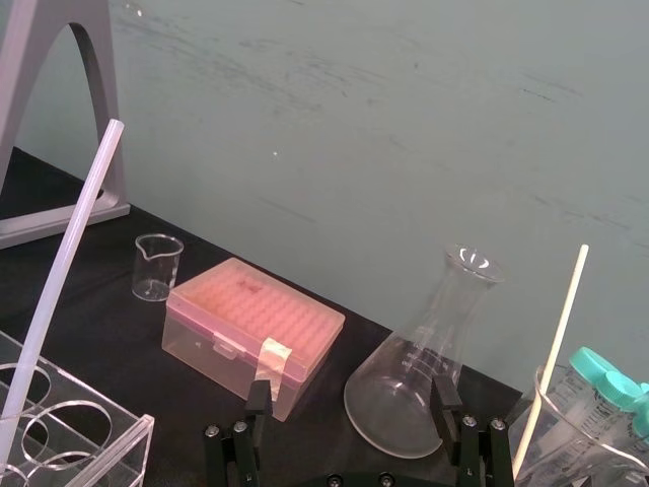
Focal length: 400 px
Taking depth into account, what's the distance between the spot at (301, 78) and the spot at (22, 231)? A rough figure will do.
Approx. 0.45 m.
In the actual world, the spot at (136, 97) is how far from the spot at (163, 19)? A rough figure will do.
Approx. 0.15 m.
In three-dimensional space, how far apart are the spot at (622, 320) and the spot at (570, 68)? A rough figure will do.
Approx. 0.37 m.
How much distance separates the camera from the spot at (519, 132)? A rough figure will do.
Approx. 0.56 m.
